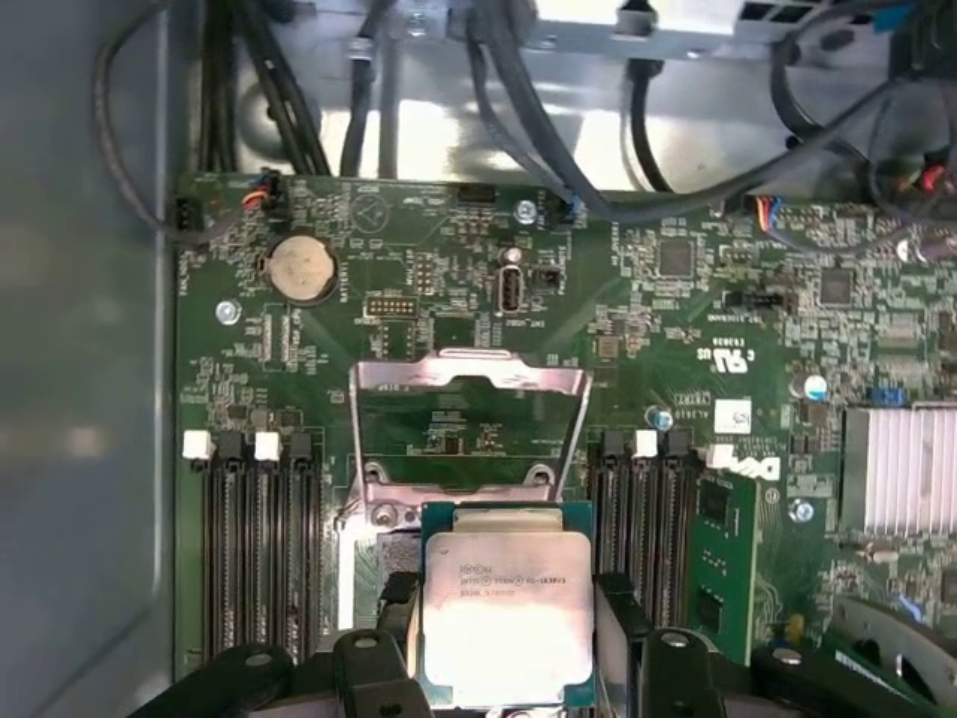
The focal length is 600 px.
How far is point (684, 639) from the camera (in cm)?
11.1
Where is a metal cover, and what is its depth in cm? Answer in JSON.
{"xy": [506, 605], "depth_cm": 14.9}
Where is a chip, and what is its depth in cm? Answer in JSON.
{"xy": [835, 280], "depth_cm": 20.3}
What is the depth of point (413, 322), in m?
0.193
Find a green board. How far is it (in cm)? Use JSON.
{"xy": [636, 307], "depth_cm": 19.9}
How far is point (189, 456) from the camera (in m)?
0.172
